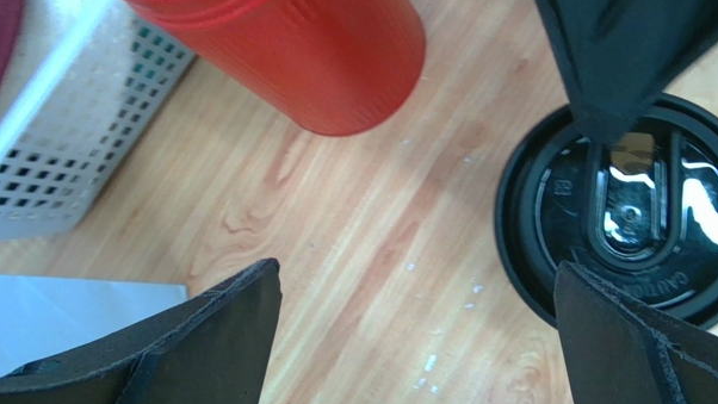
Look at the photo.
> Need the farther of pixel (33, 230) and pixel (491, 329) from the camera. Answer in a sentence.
Of pixel (33, 230) and pixel (491, 329), the more distant from the viewpoint is pixel (33, 230).
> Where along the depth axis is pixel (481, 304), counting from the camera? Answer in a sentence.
The estimated depth of pixel (481, 304) from the camera is 274 millimetres.
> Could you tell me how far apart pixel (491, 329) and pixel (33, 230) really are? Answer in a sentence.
The distance separating pixel (491, 329) and pixel (33, 230) is roughly 301 millimetres.
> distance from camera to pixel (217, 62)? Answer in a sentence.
The camera sees pixel (217, 62) at a depth of 249 millimetres.
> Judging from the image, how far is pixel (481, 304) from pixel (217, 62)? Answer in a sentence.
In the real scene, pixel (481, 304) and pixel (217, 62) are separated by 180 millimetres, point to point.
